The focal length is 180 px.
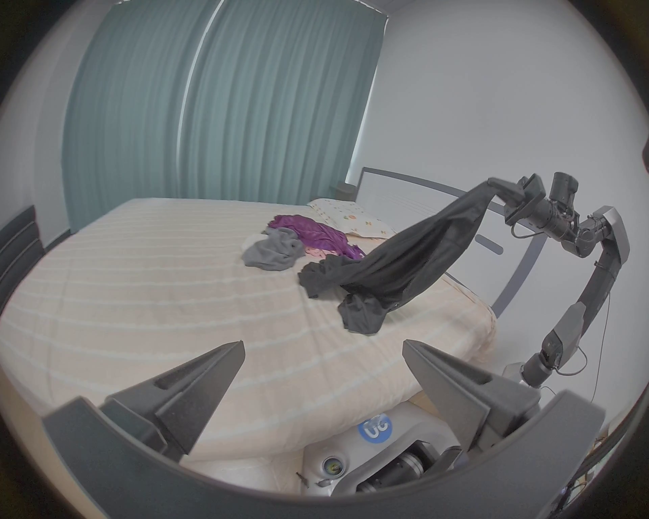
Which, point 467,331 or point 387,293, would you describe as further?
point 467,331

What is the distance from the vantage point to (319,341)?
374mm

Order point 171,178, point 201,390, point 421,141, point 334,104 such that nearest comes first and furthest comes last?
point 201,390 → point 421,141 → point 171,178 → point 334,104

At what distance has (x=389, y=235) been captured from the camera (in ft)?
3.696

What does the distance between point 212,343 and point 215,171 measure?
5.265ft

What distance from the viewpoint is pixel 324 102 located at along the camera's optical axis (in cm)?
132.2

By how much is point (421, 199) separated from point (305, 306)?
97.3 cm

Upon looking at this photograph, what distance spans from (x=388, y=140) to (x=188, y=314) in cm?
165.3

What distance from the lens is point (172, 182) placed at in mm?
1207

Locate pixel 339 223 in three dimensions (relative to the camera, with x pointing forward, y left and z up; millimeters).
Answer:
(1045, -92, 218)

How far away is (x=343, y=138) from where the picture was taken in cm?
159.4

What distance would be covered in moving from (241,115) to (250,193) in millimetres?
723

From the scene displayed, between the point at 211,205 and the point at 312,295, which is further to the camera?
the point at 211,205

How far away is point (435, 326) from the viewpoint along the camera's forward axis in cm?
48.3

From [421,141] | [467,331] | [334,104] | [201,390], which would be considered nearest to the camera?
[201,390]

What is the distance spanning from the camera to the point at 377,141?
1.339 m

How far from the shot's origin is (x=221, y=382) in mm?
68

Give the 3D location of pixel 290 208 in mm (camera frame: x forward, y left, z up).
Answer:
(1341, 262, 402)

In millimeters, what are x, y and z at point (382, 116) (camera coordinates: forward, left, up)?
(1255, -520, 1281)

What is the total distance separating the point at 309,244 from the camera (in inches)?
28.22

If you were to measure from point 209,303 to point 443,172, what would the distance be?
1.233 metres

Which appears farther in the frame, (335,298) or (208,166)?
(208,166)

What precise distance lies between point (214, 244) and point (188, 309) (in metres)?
0.340
